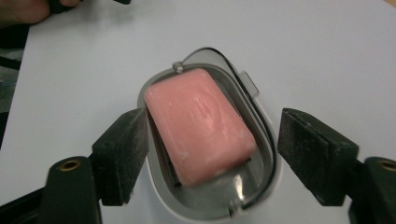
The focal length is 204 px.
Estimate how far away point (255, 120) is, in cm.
14.3
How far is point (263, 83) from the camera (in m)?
0.22
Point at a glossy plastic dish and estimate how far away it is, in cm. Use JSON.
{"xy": [261, 135], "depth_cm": 13.6}
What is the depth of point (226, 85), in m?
0.17
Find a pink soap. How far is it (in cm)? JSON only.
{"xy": [200, 123], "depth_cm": 13.2}
